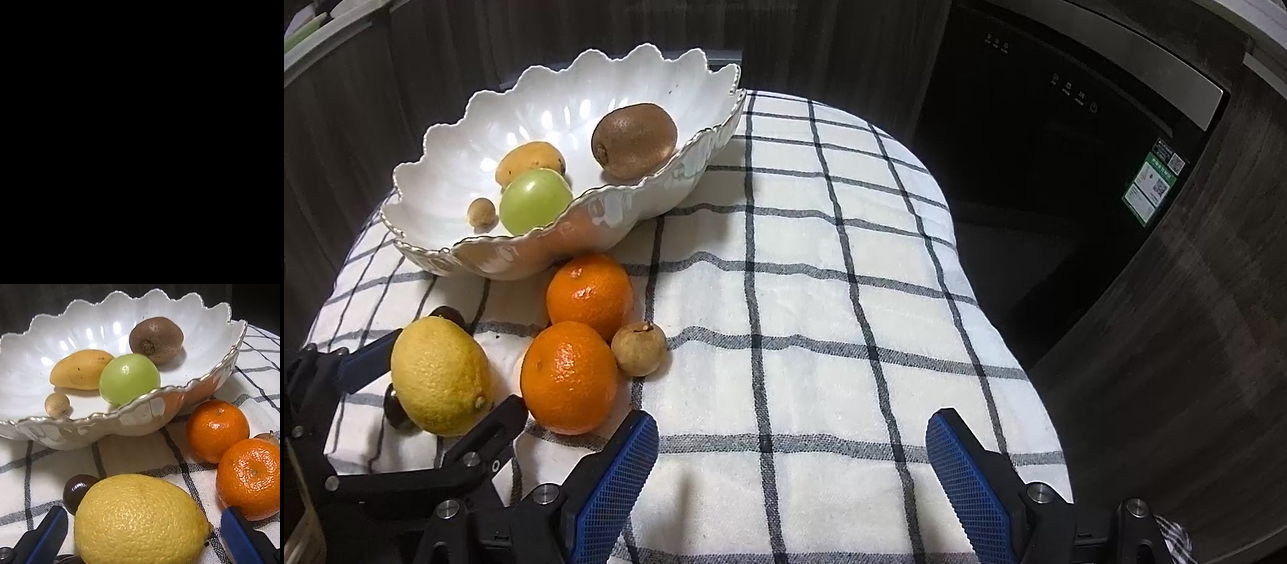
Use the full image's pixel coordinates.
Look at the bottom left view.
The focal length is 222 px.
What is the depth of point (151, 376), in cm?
15.9
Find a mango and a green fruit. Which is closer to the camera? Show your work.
Mango: at (80, 370), depth ≈ 19.0 cm
Green fruit: at (129, 380), depth ≈ 15.2 cm
Comparison: 15.2 < 19.0
Answer: green fruit
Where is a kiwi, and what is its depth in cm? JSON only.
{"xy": [155, 339], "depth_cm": 20.1}
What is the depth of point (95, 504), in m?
0.089
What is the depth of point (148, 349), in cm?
20.6
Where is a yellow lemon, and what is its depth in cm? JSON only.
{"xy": [142, 528], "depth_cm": 8.0}
